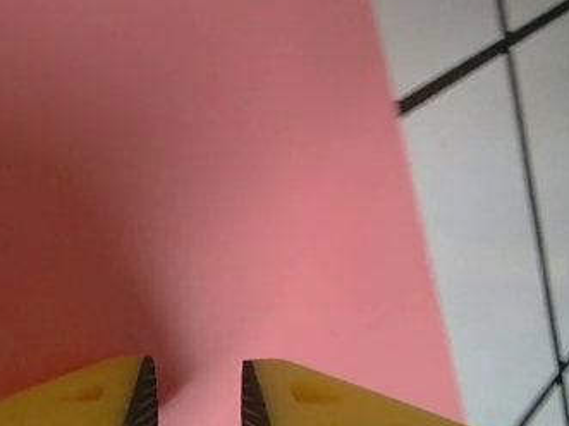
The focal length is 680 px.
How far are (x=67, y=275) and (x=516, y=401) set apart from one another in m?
0.147

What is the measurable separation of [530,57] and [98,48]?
5.32 inches

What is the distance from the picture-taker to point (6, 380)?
0.281 feet

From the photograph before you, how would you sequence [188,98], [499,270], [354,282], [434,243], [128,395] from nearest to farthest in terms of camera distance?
1. [128,395]
2. [188,98]
3. [354,282]
4. [434,243]
5. [499,270]

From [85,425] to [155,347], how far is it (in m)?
0.030

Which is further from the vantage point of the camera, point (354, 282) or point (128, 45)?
point (354, 282)

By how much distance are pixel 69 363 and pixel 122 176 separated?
0.087ft

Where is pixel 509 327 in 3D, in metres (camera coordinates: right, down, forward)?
(0.058, 0.029, 0.191)

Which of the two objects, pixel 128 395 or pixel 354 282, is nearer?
pixel 128 395

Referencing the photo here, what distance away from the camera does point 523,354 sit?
7.80 inches

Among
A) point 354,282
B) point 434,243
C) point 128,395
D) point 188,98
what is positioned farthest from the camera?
point 434,243

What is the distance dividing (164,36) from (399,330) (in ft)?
0.270

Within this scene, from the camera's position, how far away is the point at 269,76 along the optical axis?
4.46 inches

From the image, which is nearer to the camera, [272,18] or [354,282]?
[272,18]

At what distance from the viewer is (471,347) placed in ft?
0.583

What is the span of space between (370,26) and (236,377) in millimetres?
70

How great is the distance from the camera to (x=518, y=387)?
0.198 m

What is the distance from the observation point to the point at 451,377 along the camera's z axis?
0.550ft

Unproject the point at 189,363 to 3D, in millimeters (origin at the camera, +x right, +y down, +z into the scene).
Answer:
(-15, 23, 107)

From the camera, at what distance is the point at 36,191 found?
3.35 inches

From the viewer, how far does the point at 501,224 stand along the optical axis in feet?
0.603

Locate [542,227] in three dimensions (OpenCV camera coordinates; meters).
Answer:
(0.071, 0.003, 0.201)

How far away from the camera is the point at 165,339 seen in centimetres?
10.3
